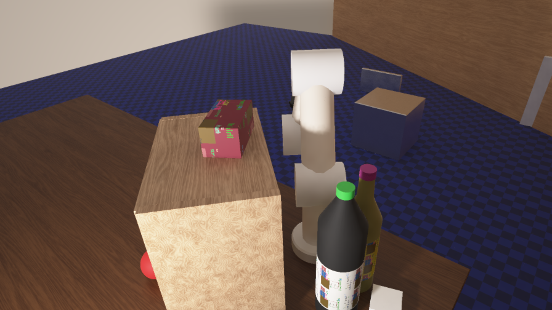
<question>As seen in the photo, which lies farther from the camera: the spot at (133, 122) or the box at (227, 128)?</question>
<answer>The spot at (133, 122) is farther.</answer>
<question>Identify the one closer to the camera: the spot at (111, 144) or the spot at (259, 154).</question>
<answer>The spot at (259, 154), it seems.</answer>
<question>Which is nearer to the camera, would you say: the spot at (417, 169) or the spot at (174, 307)?</question>
<answer>The spot at (174, 307) is closer.</answer>
<question>Estimate depth: the bottle at (340, 251).</question>
<answer>Roughly 58.8 centimetres.</answer>
<question>Is the spot at (291, 279) farther from the camera than the spot at (5, 125)? Return a boolean.</question>
<answer>False</answer>
